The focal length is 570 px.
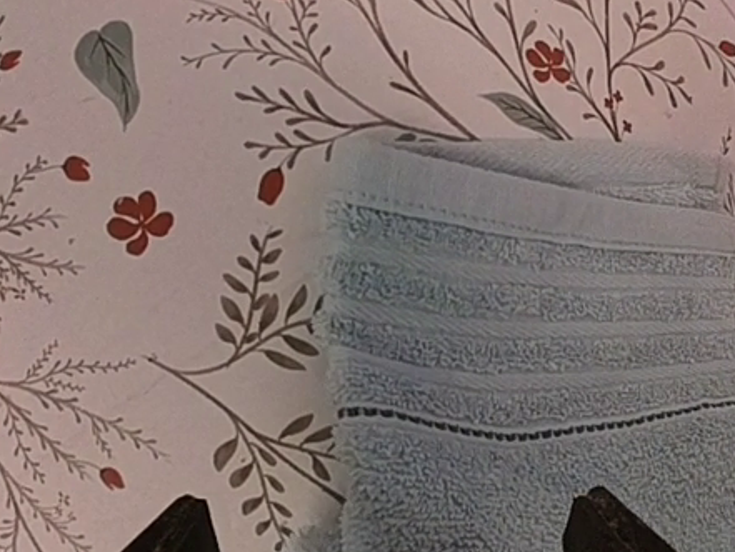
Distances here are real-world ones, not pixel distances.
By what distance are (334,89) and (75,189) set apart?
7.6cm

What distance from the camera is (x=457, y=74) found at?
160mm

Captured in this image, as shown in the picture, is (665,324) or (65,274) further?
(665,324)

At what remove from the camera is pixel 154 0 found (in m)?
0.14

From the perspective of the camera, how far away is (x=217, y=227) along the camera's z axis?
14.5 centimetres

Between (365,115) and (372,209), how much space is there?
0.088ft

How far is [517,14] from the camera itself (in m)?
0.17

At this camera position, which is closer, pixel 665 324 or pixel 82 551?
pixel 82 551

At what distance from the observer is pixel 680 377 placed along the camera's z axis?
16.6cm

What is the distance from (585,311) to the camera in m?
0.16

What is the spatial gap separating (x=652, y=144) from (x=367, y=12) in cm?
10.4

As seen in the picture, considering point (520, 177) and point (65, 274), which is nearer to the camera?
point (65, 274)

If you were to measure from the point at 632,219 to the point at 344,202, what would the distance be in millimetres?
93

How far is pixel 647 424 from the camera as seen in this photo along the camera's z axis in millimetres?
160

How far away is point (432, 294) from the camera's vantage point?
15.2 centimetres

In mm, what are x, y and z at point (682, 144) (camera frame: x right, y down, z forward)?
(112, -45, 176)

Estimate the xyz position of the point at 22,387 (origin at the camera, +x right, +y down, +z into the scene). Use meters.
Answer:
(-0.092, 0.031, 0.132)

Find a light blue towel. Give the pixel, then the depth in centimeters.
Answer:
[547, 337], 15.8 centimeters
